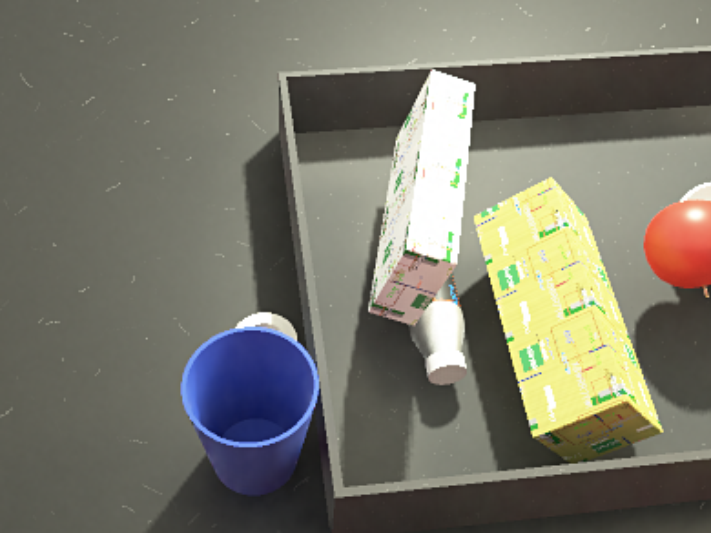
depth to point x=217, y=338 = 66.3cm
point x=287, y=115 camera depth = 83.5cm
viewer distance to the cup at pixel x=250, y=406 = 73.1cm
the box at pixel x=564, y=327 distance from viewpoint = 71.0cm
nearer the camera, point x=392, y=20 or point x=75, y=501 = point x=75, y=501
relative depth point x=201, y=35 wrt point x=513, y=254 = 23.9cm
estimated depth of point x=370, y=325 = 80.0cm
distance the box at pixel x=564, y=327 to the cup at pixel x=250, y=406 = 23.7cm
